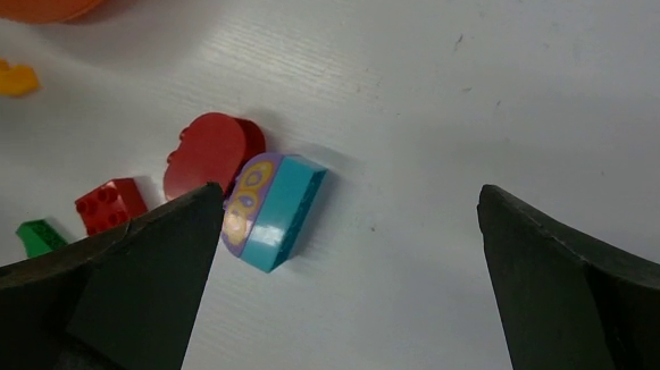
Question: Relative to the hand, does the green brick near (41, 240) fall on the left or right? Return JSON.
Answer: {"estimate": "left"}

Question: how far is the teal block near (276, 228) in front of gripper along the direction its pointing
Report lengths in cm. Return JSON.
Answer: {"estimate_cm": 3.8}

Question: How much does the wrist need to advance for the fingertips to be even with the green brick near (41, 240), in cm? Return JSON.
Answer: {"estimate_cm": 5.1}

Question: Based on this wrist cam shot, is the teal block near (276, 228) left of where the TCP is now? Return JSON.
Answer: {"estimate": true}

